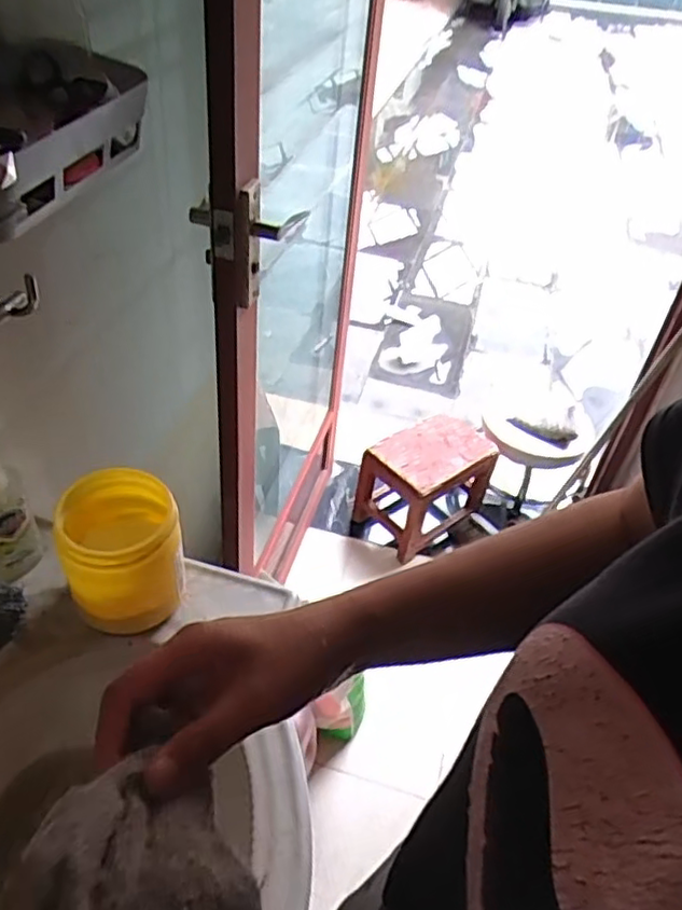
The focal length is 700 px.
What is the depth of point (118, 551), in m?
0.619
